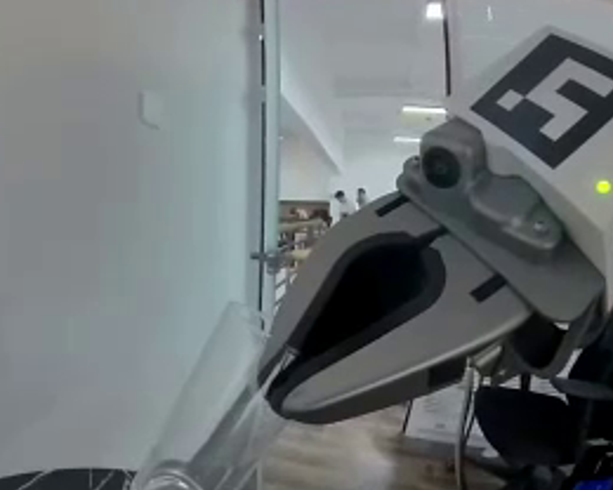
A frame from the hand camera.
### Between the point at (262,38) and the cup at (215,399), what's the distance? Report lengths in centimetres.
194.4 cm.

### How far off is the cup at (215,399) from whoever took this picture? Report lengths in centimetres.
13.4 cm.

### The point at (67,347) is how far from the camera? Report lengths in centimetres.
62.6 cm.

